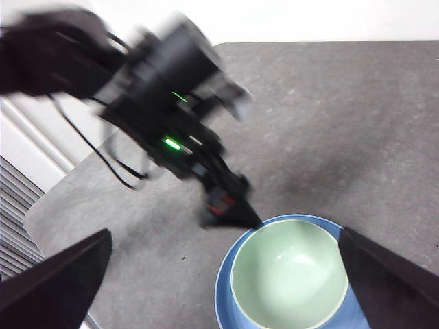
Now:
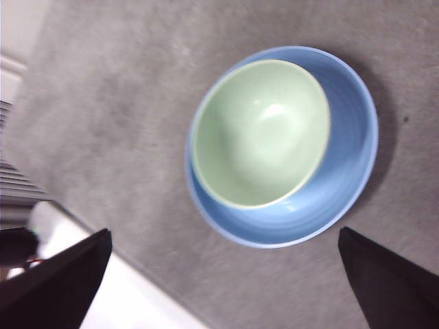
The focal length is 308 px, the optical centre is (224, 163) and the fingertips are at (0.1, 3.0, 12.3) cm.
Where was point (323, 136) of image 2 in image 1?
[339, 292]
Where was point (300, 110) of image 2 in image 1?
[322, 264]
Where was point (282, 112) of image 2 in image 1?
[306, 262]
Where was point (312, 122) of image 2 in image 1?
[331, 276]
